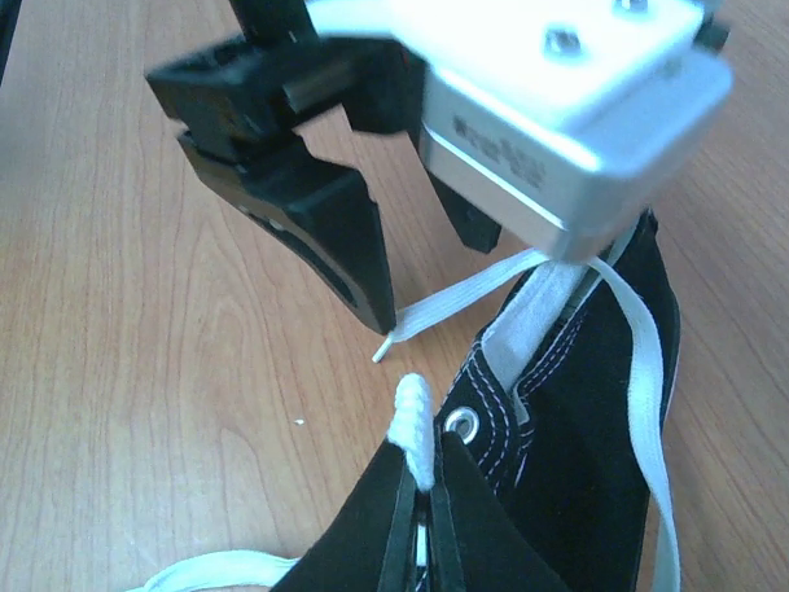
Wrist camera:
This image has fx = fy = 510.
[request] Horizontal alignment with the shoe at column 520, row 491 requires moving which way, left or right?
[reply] right
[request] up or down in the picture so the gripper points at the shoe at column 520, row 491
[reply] down
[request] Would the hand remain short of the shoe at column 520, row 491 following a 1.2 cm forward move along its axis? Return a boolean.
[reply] True
